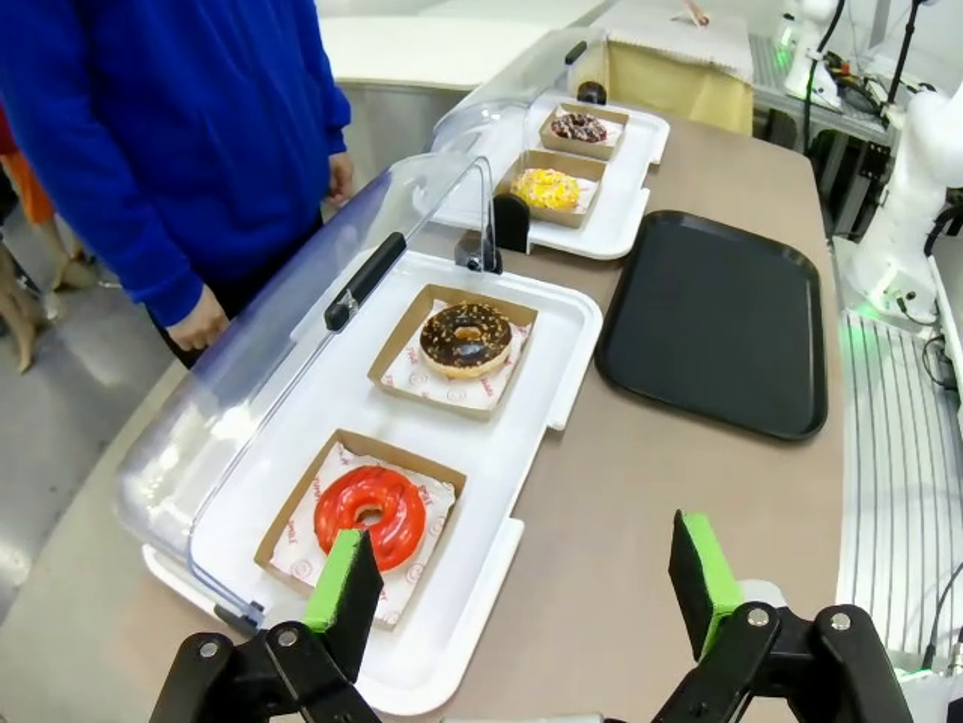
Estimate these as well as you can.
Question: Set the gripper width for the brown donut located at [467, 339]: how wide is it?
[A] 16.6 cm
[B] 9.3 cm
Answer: [B] 9.3 cm

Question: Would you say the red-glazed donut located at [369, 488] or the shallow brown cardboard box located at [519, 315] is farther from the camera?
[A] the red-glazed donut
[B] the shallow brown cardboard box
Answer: [B] the shallow brown cardboard box

